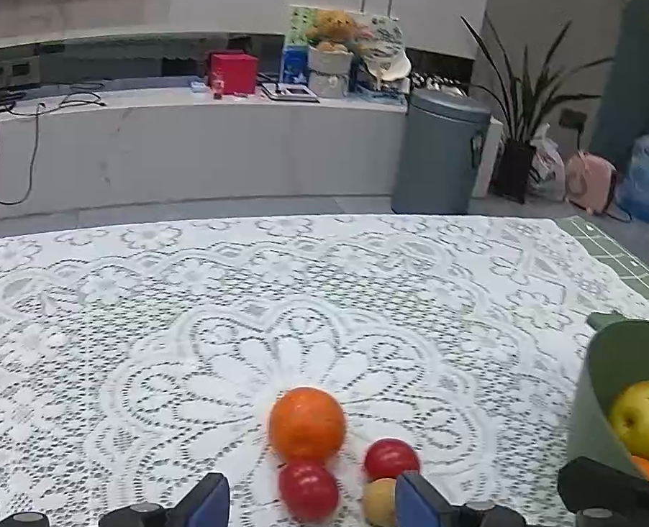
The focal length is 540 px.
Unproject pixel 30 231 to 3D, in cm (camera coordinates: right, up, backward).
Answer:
(-83.0, 12.1, -136.9)

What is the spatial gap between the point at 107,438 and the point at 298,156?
1.44 m

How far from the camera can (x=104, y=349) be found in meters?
0.36

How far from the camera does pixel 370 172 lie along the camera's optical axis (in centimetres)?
175.7

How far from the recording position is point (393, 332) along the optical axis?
420 millimetres

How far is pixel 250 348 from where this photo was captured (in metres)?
0.38

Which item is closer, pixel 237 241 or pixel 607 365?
pixel 607 365

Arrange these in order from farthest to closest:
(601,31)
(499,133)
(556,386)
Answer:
(601,31) → (499,133) → (556,386)

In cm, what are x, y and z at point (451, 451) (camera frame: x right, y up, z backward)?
(8.0, -11.6, -31.4)

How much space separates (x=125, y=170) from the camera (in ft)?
4.88

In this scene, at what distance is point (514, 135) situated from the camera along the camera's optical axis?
1987 mm

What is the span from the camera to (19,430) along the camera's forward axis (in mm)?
279

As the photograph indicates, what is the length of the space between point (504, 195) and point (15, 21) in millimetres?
1860

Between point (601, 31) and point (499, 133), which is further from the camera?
point (601, 31)

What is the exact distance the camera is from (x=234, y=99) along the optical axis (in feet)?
5.12

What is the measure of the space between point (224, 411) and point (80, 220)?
51.86 inches

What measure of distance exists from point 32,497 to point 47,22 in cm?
163.4

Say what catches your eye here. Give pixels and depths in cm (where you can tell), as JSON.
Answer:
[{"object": "grey bin", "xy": [442, 154], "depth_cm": 156.1}, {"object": "yellow-green apple", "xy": [645, 420], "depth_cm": 28.8}, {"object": "brown kiwi", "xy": [381, 502], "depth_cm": 25.0}, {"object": "white lace cloth", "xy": [21, 344]}]
